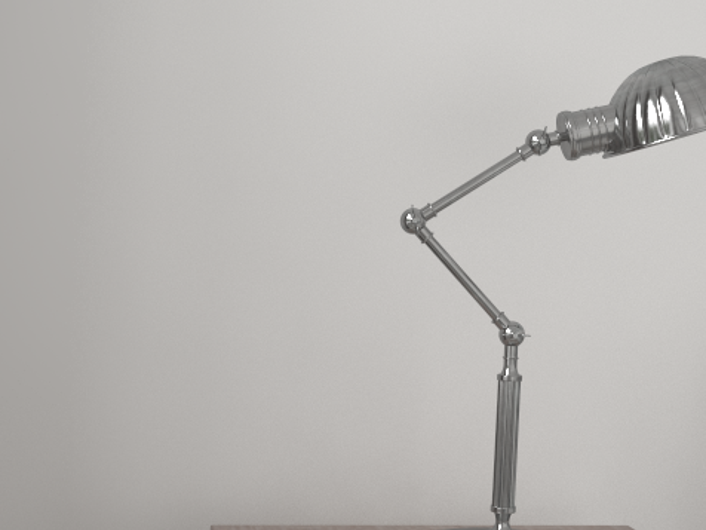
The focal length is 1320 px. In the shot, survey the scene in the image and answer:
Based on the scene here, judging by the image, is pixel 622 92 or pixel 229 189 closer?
pixel 622 92

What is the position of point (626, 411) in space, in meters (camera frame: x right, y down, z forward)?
(0.48, 0.26, 2.29)

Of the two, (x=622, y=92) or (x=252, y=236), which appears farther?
(x=252, y=236)

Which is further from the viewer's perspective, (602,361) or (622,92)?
(602,361)

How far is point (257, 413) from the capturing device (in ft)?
7.17

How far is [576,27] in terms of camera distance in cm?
226

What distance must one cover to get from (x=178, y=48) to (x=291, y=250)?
1.24 ft

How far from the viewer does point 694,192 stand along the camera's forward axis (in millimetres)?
2301

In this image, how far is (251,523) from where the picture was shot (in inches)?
86.3

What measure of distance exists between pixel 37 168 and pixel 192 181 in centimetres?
24

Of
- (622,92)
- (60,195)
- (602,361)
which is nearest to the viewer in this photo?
(622,92)

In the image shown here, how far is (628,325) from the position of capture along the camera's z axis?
229 cm

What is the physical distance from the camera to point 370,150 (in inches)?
86.8

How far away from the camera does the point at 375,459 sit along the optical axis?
222 centimetres

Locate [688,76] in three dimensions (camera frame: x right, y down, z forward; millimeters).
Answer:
(441, -246, 1688)

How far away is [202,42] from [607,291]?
0.81m

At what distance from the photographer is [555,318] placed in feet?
7.43

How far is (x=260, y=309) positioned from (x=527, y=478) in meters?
0.54

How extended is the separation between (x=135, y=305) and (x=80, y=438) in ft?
0.73

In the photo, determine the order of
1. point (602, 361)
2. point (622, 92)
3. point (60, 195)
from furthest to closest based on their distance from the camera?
point (602, 361), point (60, 195), point (622, 92)

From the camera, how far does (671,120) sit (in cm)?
167

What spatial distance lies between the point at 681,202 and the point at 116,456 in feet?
3.44

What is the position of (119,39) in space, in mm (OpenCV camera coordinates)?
(-376, -364, 2134)
